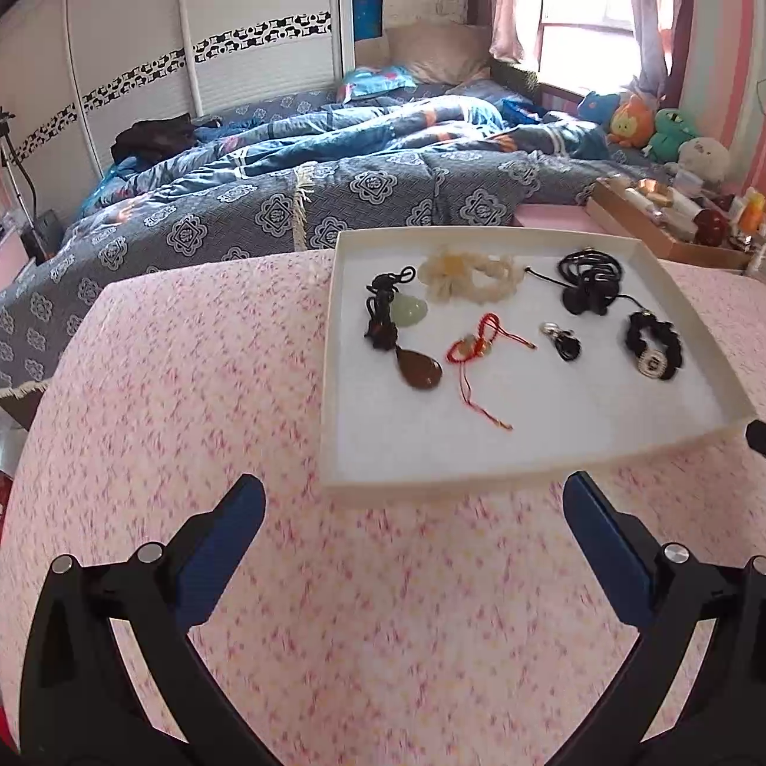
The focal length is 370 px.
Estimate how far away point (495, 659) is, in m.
0.143
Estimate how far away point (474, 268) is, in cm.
30.2
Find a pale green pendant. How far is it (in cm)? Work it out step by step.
Pixel: (408, 310)
Edges: (390, 307), (425, 317)
Span in pixels = sqrt((425 - 390)^2 + (317 - 307)^2) = 36 px
Physical span: about 2.8 cm
Depth = focal length * physical span / span in pixels = 370 * 2.8 / 36 = 28.8 cm
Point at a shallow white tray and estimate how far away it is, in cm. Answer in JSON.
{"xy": [347, 353], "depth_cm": 26.4}
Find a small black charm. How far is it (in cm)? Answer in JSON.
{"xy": [564, 345], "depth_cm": 26.4}
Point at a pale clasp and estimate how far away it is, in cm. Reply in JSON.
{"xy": [653, 366], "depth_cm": 25.0}
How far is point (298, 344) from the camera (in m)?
0.272
